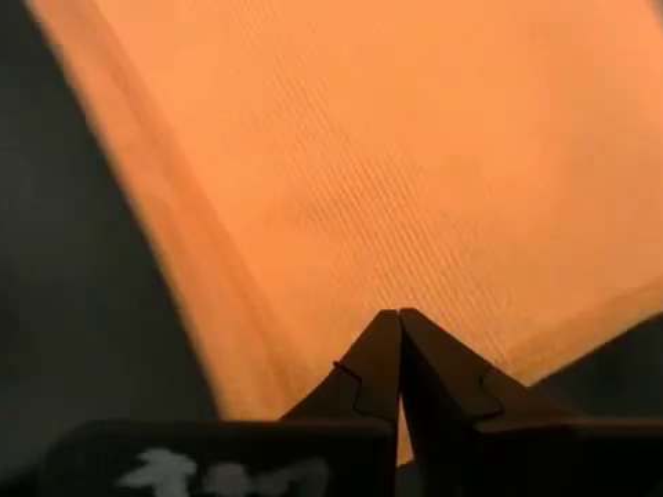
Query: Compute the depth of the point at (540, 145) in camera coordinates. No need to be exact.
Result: Approx. 5 inches.
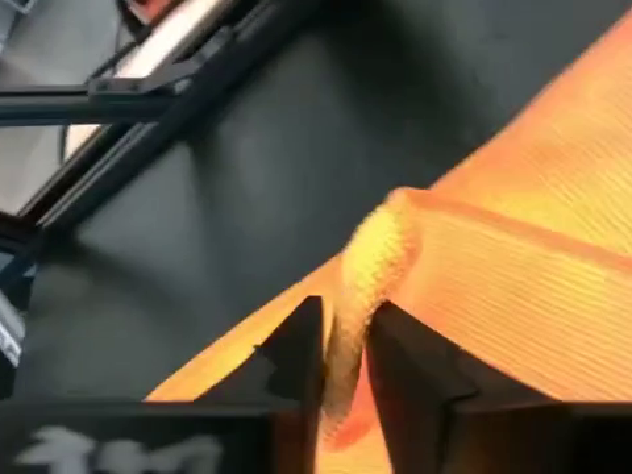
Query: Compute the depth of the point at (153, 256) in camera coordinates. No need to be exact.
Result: Approx. 11 inches.
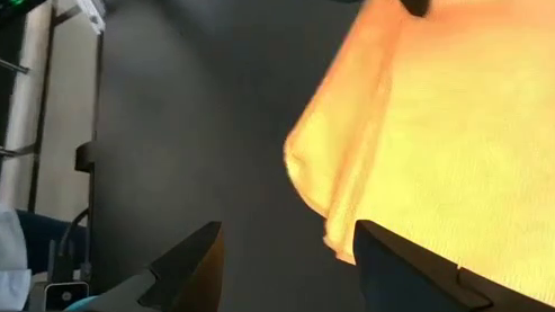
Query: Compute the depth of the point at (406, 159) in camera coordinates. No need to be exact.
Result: Approx. 9 inches.
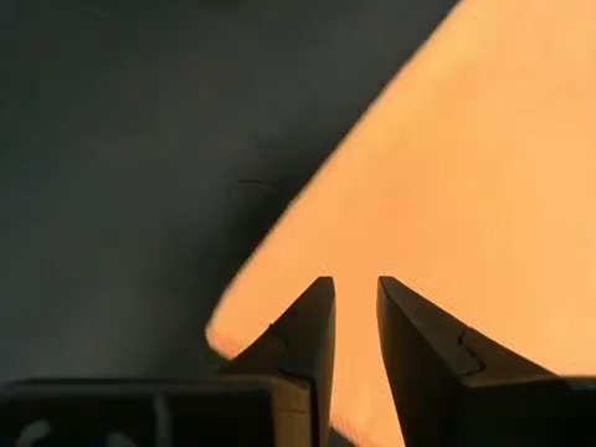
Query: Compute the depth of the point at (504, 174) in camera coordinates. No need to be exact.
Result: Approx. 6 inches.
